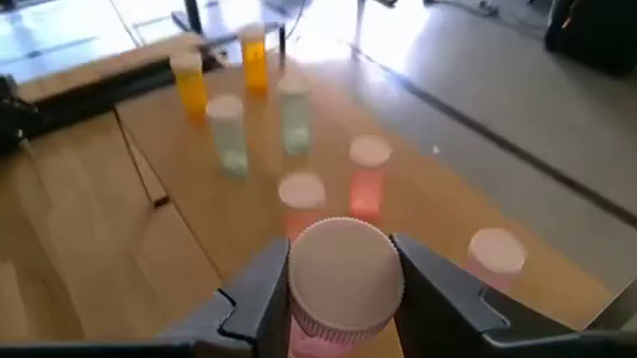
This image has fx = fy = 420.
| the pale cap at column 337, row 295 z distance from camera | 8.8 cm |
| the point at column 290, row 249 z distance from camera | 9.3 cm |
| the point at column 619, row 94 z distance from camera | 220.2 cm |
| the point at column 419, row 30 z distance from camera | 269.4 cm |
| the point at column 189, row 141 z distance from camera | 36.7 cm |
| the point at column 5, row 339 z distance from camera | 38.5 cm |
